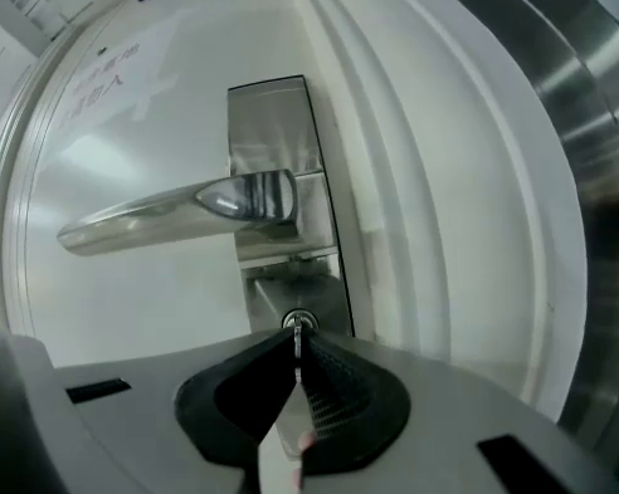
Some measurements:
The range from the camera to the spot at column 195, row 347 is 0.125 m.
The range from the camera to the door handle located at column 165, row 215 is 0.060 m.
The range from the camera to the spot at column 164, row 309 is 0.126 m.
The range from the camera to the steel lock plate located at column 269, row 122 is 0.124 m.
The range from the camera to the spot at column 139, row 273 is 0.126 m.
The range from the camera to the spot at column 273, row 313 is 0.117 m.
